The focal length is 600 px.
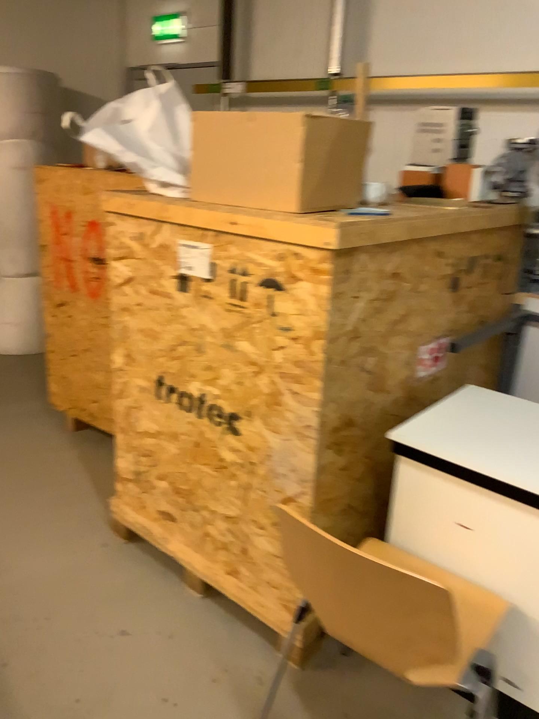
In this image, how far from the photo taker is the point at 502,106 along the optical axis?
10.3 ft

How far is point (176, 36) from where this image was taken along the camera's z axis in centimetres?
450

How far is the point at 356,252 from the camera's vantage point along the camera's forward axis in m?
1.65

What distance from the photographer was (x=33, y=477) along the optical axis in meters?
2.84

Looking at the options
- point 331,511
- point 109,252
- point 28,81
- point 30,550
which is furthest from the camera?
point 28,81

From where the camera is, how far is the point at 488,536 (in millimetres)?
1641

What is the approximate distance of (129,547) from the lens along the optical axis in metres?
2.40

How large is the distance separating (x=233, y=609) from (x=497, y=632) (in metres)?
0.88

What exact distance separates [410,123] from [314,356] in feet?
7.88

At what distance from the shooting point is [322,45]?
3.74 m

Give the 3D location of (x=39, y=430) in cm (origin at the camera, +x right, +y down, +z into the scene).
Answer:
(-125, 43, 326)

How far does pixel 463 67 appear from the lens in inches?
127

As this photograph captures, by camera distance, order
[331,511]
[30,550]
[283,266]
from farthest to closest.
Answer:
[30,550], [331,511], [283,266]

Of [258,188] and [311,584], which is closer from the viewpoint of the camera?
[311,584]

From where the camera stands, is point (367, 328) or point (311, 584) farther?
point (367, 328)

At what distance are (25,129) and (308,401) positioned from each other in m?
3.49

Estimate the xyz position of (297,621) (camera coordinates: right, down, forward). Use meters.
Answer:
(0.09, 0.83, 1.85)

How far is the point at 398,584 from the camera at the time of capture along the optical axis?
115 cm

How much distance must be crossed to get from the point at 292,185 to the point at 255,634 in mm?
1455

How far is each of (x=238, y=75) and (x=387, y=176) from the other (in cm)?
142

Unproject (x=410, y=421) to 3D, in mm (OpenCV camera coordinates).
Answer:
(448, 221, 1893)

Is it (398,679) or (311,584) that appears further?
(398,679)

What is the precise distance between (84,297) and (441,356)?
1712 mm
